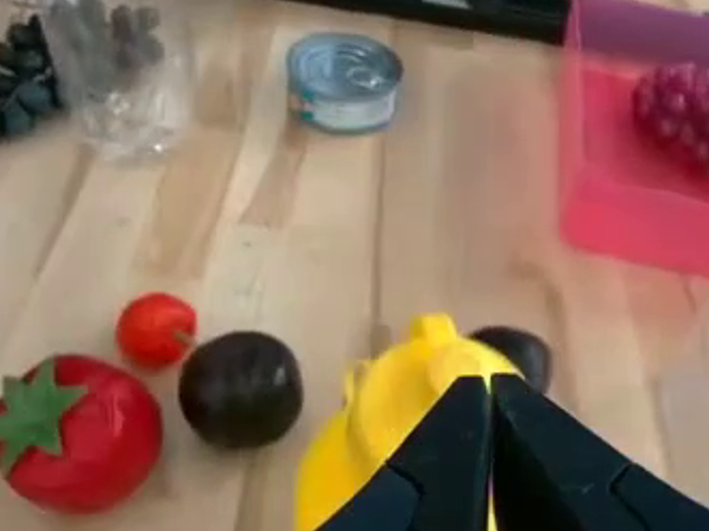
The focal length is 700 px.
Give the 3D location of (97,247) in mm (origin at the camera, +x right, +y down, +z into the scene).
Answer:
(-148, -10, 427)

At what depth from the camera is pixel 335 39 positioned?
54.3 centimetres

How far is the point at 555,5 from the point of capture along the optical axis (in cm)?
65.5

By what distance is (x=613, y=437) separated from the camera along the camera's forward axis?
368 millimetres

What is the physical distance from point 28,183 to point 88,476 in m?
0.236

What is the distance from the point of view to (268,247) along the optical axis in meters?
0.440

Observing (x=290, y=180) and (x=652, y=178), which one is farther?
(x=652, y=178)

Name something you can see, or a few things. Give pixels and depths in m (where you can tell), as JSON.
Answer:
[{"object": "grapes", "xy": [18, 80], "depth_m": 0.483}, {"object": "clear cup", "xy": [121, 54]}]

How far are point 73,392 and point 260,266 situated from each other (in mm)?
157

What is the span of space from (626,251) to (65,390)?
345 millimetres

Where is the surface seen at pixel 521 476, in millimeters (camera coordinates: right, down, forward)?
(19, 24, 78)

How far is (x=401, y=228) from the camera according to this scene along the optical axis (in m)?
0.462

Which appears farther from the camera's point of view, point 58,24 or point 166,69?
point 166,69

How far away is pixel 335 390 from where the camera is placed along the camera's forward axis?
1.230ft

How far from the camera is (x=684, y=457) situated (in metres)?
0.363

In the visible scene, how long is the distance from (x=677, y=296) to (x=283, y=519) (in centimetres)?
29.1

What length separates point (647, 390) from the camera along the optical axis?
390 millimetres

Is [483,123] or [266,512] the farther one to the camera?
[483,123]
